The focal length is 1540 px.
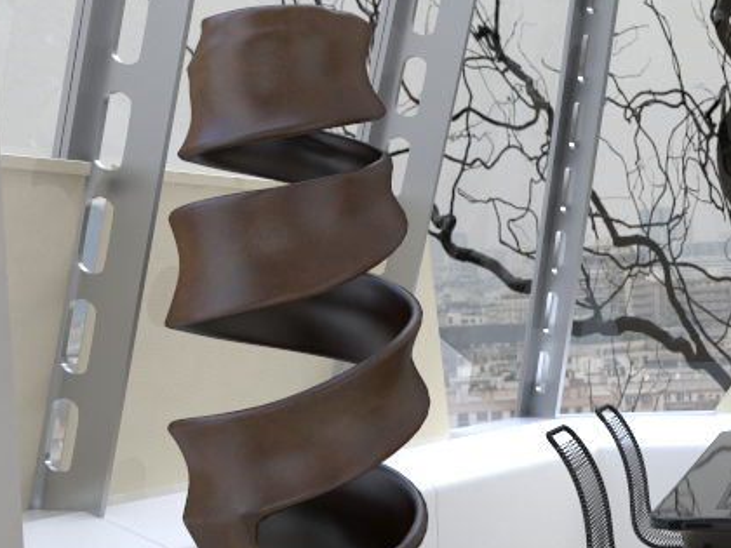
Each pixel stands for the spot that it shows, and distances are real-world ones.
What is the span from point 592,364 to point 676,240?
2.44 ft

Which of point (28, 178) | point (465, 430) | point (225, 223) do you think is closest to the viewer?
point (225, 223)

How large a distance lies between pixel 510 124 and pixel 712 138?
1.00 meters

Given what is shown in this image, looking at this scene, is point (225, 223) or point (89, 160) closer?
point (225, 223)

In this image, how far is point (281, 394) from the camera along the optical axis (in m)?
5.57

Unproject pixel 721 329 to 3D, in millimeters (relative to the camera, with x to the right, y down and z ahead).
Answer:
(1693, 261, 7258)

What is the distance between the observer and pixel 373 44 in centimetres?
567

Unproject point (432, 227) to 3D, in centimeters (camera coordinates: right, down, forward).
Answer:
(28, -19, 637)

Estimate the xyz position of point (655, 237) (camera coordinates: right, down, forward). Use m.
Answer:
(1.36, -0.17, 7.23)

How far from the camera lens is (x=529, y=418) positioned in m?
7.46

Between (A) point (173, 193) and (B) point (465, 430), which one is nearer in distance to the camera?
(A) point (173, 193)

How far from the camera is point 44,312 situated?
4428mm

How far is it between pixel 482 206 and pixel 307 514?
3.70 meters

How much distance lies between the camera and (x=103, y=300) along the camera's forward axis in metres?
4.45

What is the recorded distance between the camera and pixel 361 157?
10.1 ft

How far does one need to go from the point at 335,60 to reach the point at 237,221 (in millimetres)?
345

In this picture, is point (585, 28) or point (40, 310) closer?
point (40, 310)

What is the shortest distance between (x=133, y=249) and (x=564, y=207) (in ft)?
10.9

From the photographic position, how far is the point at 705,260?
23.6 feet

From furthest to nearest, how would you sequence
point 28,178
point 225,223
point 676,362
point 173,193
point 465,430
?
point 676,362 > point 465,430 > point 173,193 > point 28,178 > point 225,223

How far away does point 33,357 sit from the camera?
14.6 feet

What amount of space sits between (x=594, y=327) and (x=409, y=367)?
465cm

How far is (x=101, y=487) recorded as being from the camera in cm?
446
